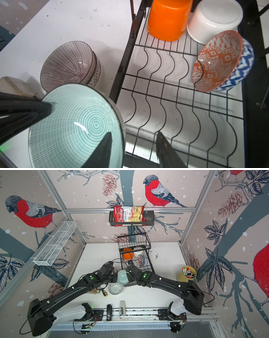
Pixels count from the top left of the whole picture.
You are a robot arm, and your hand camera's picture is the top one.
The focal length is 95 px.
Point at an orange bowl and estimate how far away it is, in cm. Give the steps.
Pixel: (167, 19)
Edge pixels: (149, 13), (187, 22)
Apparent size = sqrt((187 - 149)^2 + (22 - 13)^2) = 39 px
True size: about 9.8 cm
Distance = focal length * true size / apparent size = 95 * 9.8 / 39 = 23.9 cm
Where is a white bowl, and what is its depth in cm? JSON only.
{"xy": [214, 20], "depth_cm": 21.5}
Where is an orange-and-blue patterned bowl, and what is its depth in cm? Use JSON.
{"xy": [218, 61], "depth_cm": 22.7}
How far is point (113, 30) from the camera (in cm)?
33.1
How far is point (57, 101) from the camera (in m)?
0.119
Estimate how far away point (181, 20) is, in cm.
22.5
